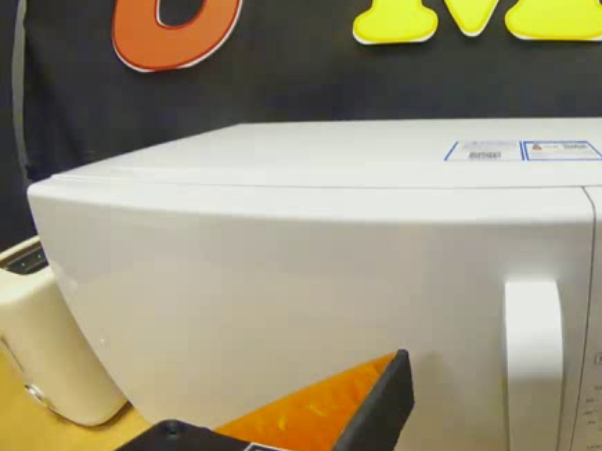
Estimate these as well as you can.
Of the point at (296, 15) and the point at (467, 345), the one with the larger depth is the point at (296, 15).
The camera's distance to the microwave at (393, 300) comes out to 6.6 inches.
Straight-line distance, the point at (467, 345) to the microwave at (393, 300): 1.4 inches.
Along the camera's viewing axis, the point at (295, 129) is 15.6 inches out.
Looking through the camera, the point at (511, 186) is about 5.9 inches away.
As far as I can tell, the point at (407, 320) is 6.7 inches from the camera.
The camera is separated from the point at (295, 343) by 7.9 inches.
